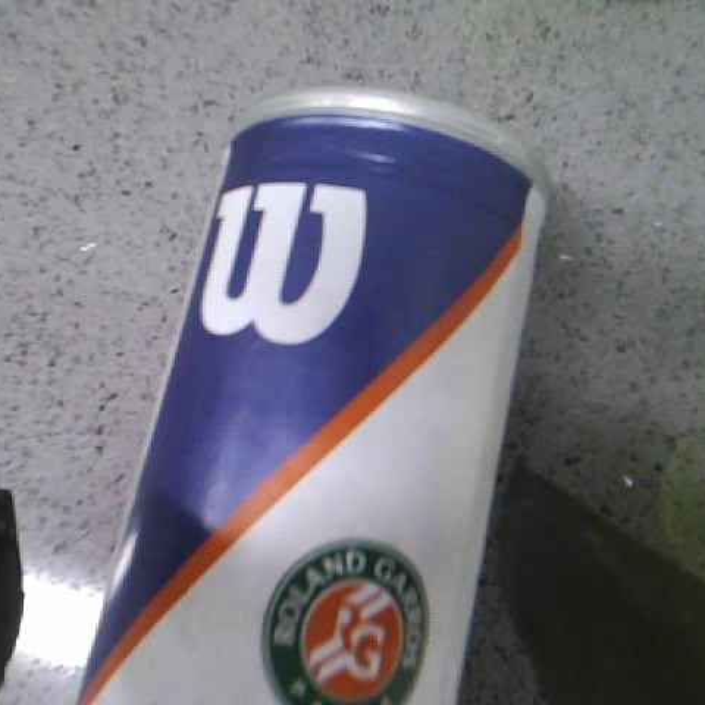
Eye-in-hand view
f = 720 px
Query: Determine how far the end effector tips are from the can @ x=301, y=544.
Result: Roughly 8 mm.
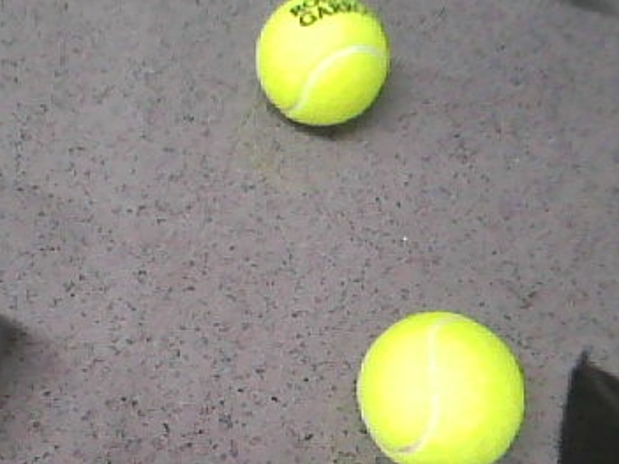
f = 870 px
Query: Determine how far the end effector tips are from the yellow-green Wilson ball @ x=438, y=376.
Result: Roughly 235 mm.
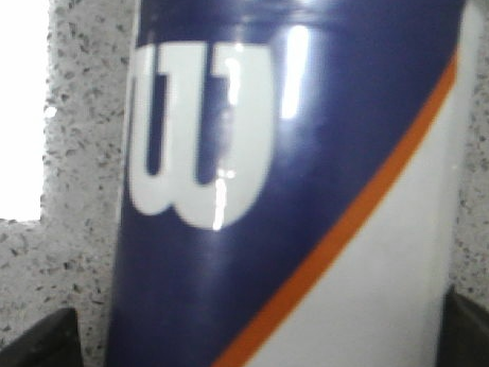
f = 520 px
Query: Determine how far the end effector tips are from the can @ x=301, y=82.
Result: Roughly 60 mm.
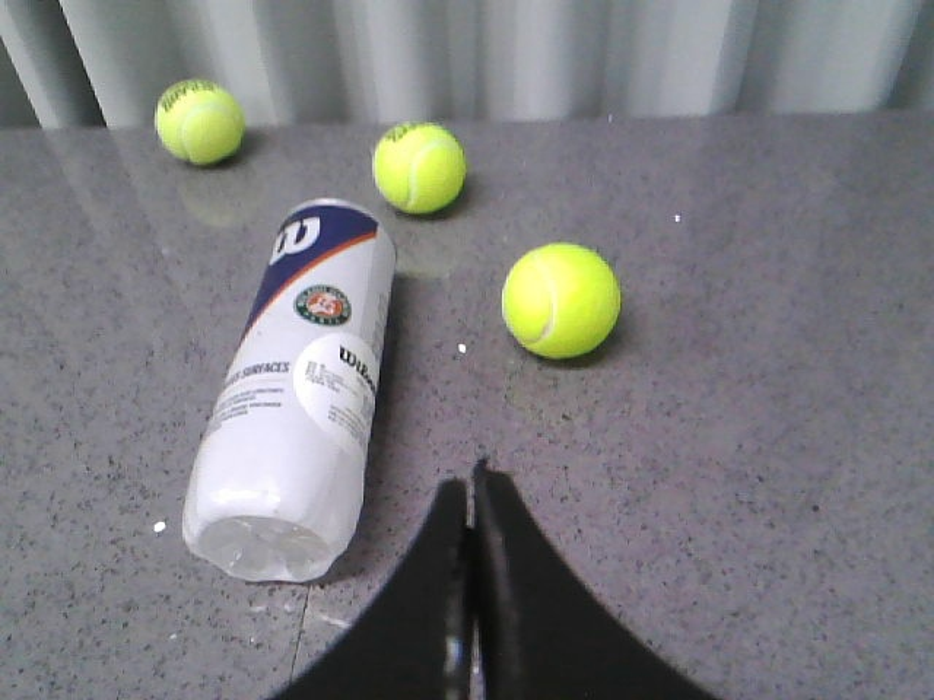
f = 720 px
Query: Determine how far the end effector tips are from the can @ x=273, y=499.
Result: Roughly 188 mm.
